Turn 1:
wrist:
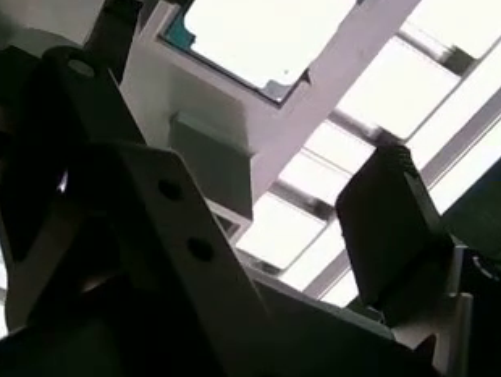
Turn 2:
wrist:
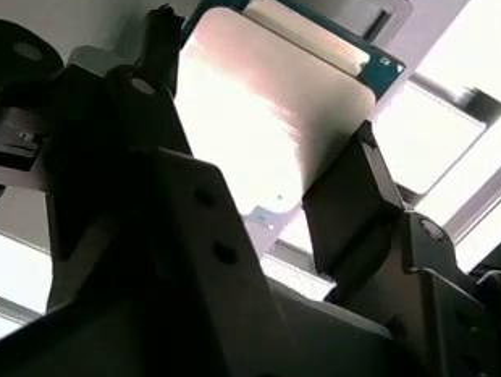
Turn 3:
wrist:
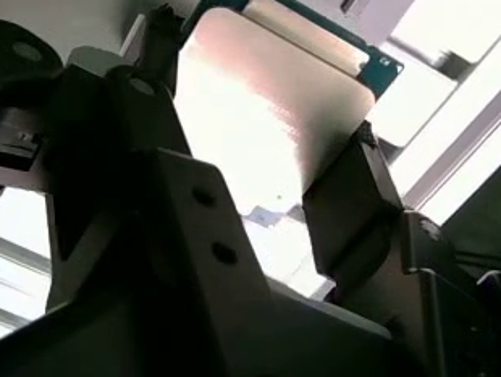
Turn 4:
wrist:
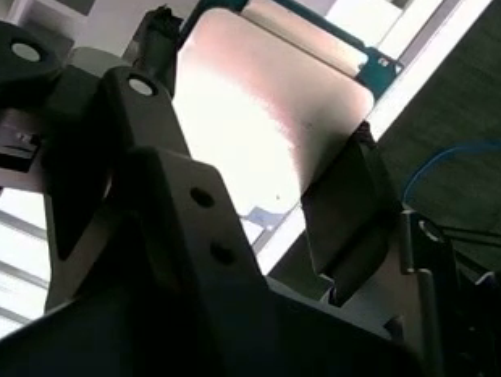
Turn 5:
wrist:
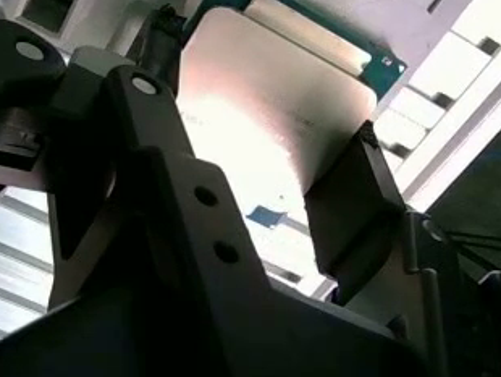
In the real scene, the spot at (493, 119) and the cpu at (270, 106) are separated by 28.3 cm, point to point.
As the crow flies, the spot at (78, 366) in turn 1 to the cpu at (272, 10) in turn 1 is 14.7 cm.
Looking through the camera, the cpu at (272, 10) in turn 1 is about 19.3 cm away.
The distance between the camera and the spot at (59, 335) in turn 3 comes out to 6.8 cm.
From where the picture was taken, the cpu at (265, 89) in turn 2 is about 13.8 cm away.
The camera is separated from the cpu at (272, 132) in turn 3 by 14.3 cm.
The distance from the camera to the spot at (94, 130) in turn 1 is 9.8 cm.
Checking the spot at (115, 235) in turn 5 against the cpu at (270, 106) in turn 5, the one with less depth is the spot at (115, 235) in turn 5.
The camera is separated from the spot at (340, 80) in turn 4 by 14.8 cm.
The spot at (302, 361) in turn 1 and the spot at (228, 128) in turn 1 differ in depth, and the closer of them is the spot at (302, 361) in turn 1.
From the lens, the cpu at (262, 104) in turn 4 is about 14.9 cm away.
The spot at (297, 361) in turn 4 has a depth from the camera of 7.8 cm.
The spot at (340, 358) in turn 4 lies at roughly 8.7 cm from the camera.
